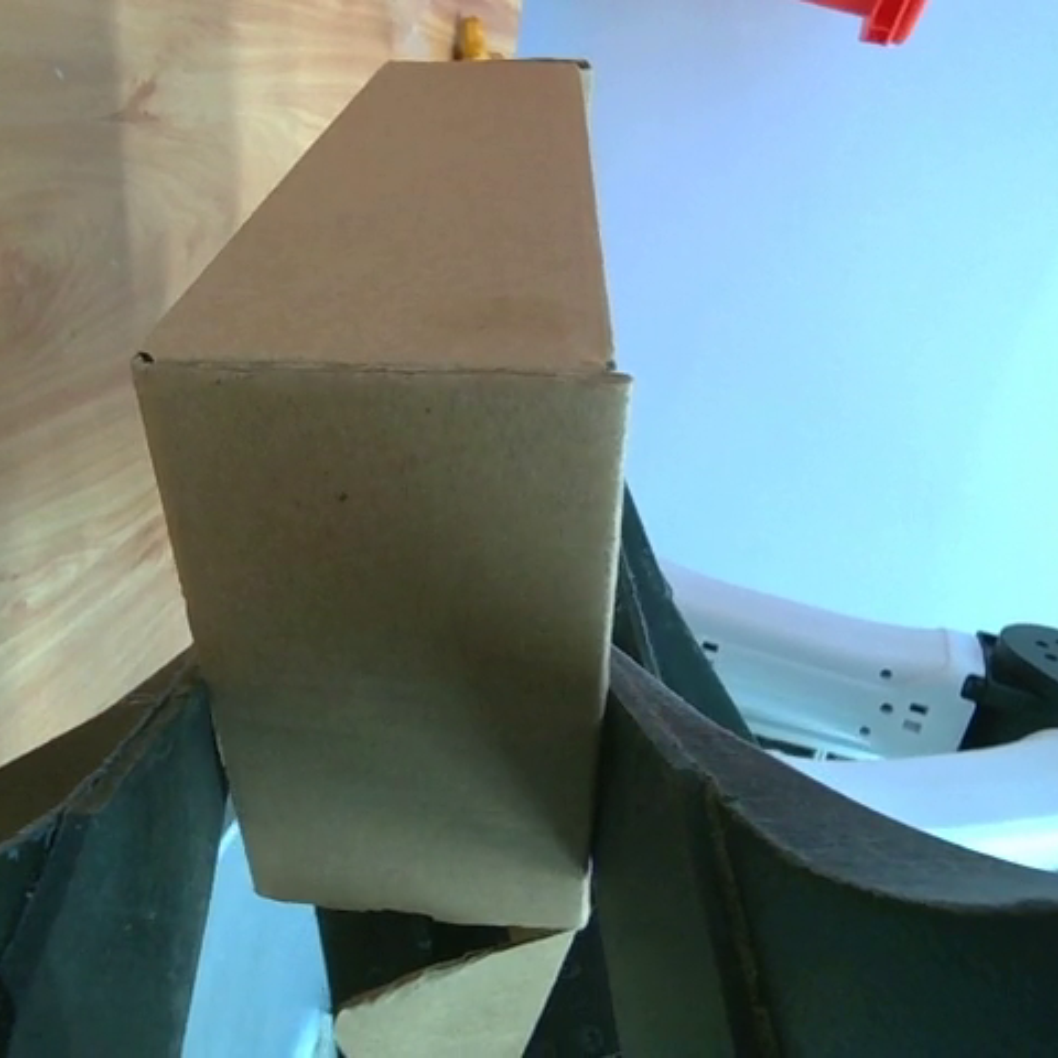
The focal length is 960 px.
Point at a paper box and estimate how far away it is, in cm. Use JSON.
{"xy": [384, 391], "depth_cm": 8.8}
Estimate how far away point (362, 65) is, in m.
0.417
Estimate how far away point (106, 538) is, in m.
0.304
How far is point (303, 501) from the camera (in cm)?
9.7
